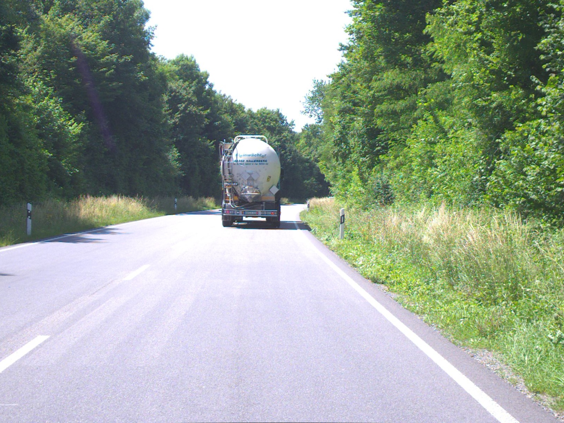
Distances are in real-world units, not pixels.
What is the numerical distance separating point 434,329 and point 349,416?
553 cm

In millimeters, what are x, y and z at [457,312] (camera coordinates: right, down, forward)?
(2223, 1270, 15314)

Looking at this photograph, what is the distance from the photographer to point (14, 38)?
48246 mm

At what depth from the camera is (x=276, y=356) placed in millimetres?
11221

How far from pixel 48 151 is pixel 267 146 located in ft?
43.8

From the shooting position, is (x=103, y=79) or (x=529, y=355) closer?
(x=529, y=355)

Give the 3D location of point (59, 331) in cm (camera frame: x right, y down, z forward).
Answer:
(-238, 128, 1294)

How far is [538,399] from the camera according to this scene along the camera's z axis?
929cm

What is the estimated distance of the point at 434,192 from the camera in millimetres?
43385

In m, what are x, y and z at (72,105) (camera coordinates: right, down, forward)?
(-12.87, -6.44, 74.05)

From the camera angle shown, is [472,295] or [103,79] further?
[103,79]

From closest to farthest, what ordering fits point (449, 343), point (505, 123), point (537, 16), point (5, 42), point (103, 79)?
point (449, 343), point (537, 16), point (505, 123), point (5, 42), point (103, 79)

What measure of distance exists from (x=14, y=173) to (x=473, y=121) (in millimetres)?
21366

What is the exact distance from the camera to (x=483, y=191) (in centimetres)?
3416

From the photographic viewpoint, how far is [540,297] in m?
14.3

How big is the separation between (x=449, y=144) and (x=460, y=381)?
28425 mm

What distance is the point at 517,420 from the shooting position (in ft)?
27.1

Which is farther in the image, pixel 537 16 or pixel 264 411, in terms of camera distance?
pixel 537 16

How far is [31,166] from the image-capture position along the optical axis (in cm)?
5198

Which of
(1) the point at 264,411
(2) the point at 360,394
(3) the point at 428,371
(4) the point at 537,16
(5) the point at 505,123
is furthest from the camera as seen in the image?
(5) the point at 505,123

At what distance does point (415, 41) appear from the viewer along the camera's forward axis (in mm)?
48929

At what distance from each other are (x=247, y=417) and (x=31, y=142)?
45856 mm

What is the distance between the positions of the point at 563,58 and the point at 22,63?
2892cm
